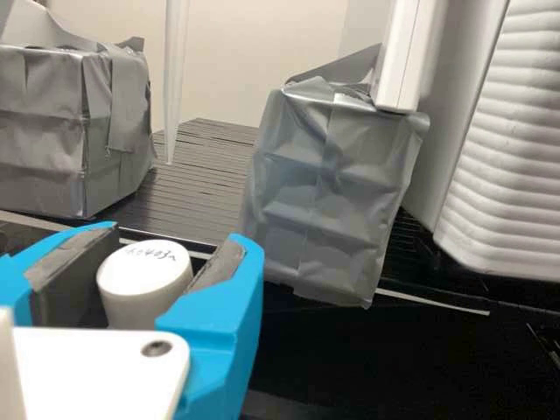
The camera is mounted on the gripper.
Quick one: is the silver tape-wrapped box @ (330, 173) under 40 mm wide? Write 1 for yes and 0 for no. 0
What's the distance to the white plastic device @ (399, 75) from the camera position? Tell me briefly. Somewhere near 185 mm.
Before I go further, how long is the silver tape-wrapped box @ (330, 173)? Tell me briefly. Maybe 161 mm.
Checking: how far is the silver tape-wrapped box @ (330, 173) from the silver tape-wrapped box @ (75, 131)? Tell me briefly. 170 mm or so.
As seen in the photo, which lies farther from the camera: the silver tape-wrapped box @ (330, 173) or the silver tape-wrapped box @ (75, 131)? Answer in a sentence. The silver tape-wrapped box @ (75, 131) is farther.
